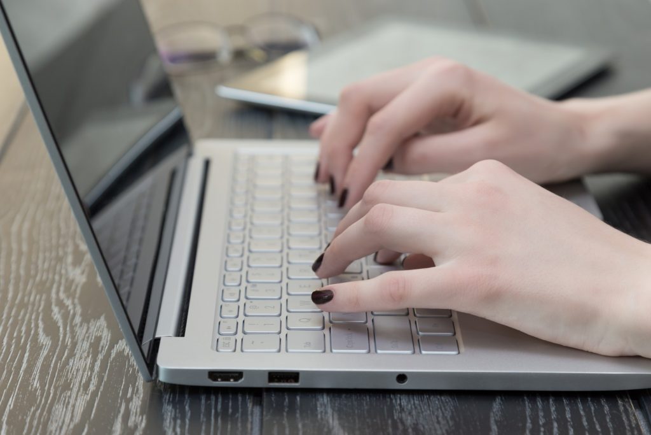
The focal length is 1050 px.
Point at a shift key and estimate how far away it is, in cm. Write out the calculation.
Pixel: (392, 335)
Endpoints: (373, 320), (412, 350)
Span in the image = √((412 − 373)² + (350 − 320)²) = 49 px
Actual span ≈ 2.2 cm
Depth = focal length × actual span / span in the image = 1050 × 2.2 / 49 = 47.1 cm
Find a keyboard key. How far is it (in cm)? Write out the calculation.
Pixel: (349, 338)
Endpoints: (330, 335), (368, 341)
Span in the image = √((368 − 330)² + (341 − 335)²) = 38 px
Actual span ≈ 1.7 cm
Depth = focal length × actual span / span in the image = 1050 × 1.7 / 38 = 47.0 cm
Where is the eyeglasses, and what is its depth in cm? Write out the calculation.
Pixel: (232, 41)
Endpoints: (158, 50), (317, 32)
Span in the image = √((317 − 158)² + (50 − 32)²) = 160 px
Actual span ≈ 11.5 cm
Depth = focal length × actual span / span in the image = 1050 × 11.5 / 160 = 75.5 cm
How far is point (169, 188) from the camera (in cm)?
57.6
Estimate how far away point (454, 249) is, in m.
0.465
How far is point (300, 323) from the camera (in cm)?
47.8
